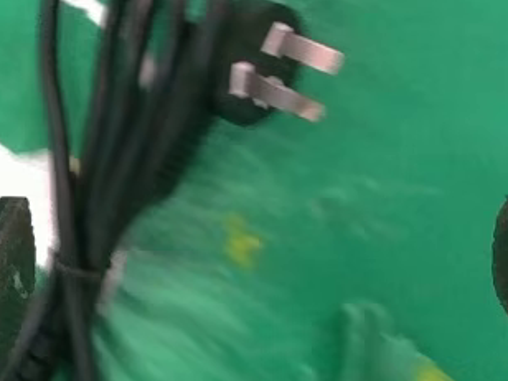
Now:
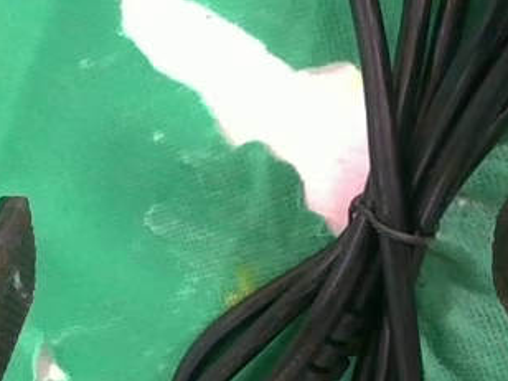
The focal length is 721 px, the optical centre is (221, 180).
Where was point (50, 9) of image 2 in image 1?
out of view
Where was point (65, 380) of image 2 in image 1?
out of view
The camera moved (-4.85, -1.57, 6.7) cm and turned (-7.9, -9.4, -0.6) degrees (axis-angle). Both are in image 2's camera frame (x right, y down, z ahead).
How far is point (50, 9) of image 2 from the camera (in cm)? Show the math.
In image 1: out of view, so can't triangulate
Depth: about 20.9 cm
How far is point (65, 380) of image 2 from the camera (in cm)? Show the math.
In image 1: out of view, so can't triangulate
Depth: about 22.8 cm
